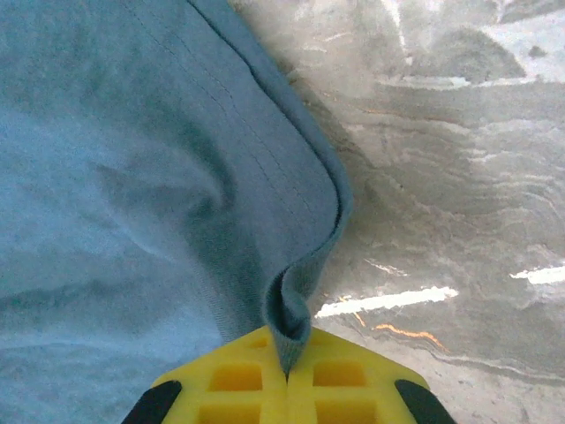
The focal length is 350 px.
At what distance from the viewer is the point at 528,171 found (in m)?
0.100

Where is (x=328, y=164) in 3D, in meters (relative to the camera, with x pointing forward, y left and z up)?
(0.119, -0.015, 0.016)

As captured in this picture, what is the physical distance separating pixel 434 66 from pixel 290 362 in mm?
91

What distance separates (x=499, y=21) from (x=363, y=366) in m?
0.096

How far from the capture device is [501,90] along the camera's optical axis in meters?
0.097

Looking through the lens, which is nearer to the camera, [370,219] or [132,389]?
[370,219]

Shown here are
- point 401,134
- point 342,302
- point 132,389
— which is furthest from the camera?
point 132,389

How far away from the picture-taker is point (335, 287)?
0.132 metres

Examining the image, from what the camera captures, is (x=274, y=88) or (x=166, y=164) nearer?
(x=274, y=88)

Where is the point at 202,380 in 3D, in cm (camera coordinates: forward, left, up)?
(6.4, 1.5, -3.2)

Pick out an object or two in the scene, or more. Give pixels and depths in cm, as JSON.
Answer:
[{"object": "dark teal-blue t-shirt", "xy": [132, 176], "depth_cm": 14.6}, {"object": "bare table", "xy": [441, 176], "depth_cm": 10.8}]

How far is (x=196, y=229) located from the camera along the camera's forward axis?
0.139 meters

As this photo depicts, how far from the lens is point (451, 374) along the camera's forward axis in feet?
0.410

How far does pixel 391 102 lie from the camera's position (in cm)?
10.8

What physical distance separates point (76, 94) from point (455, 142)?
0.489ft

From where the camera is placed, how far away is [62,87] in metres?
0.147

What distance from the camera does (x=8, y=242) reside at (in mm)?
196
